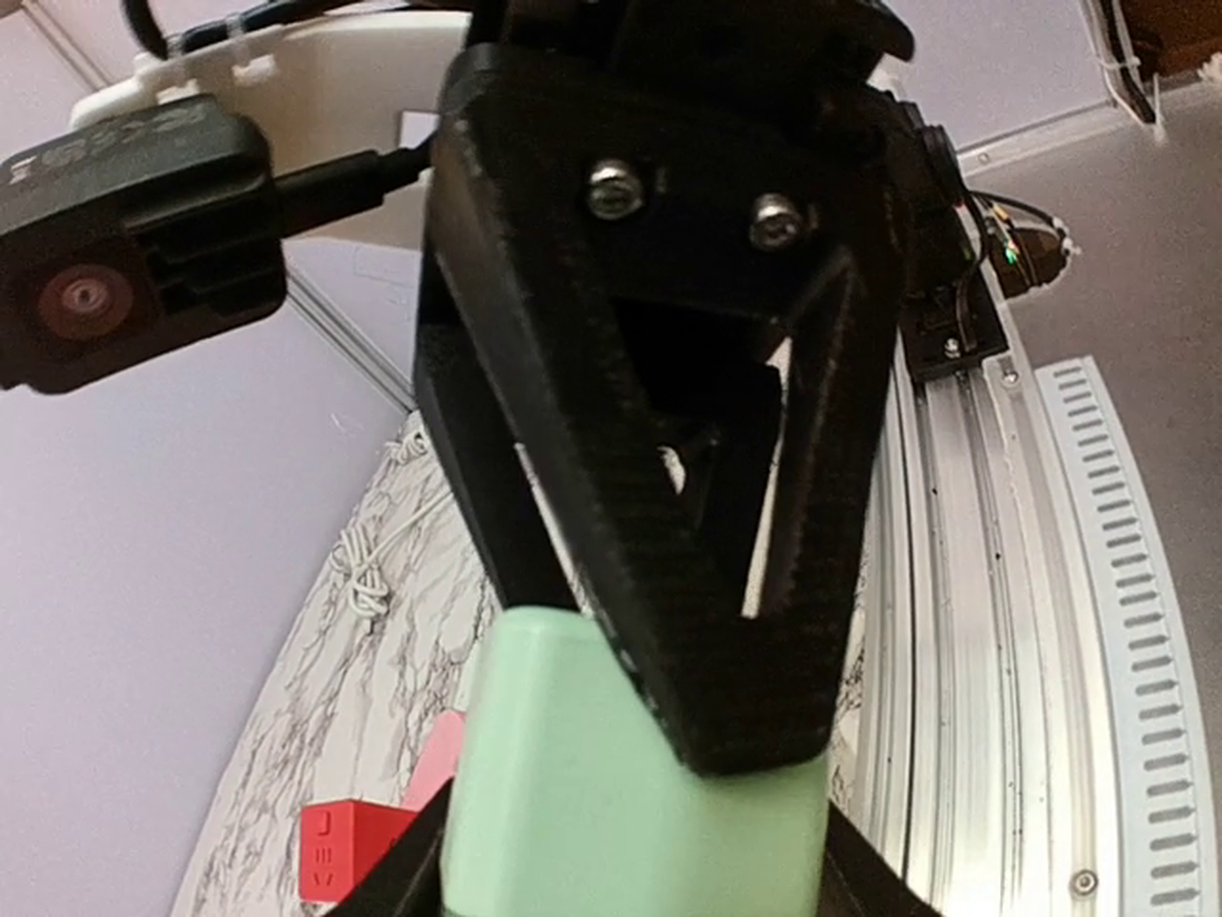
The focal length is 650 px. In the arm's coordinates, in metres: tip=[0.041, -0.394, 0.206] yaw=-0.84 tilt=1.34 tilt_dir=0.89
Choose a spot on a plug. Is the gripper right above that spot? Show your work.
Plug: at (611, 784)
Spot straight below the gripper: (904, 915)
Gap right in the image ≈ 0.020 m, after correcting for the viewing angle (in raw pixels, the point is left of the landing spot)
Gap up in the image ≈ -0.012 m, after correcting for the viewing angle (in raw pixels, the point is above the landing spot)
Image right, in the arm's axes = (cos(yaw), sin(yaw)) = (cos(-0.84), sin(-0.84)) = (0.667, -0.745)
Image up, in the arm's axes = (-sin(yaw), cos(yaw)) = (0.745, 0.667)
Move = gap right × image right + gap up × image up = 0.020 × (0.667, -0.745) + (-0.012) × (0.745, 0.667) = (0.004, -0.023) m
New position = tip + move = (0.041, -0.394) + (0.004, -0.023) = (0.045, -0.417) m
Distance to move = √(0.004² + (-0.023)²) = 0.023 m
Lined up (within 0.02 m)? 0.023 ≥ 0.02, so no
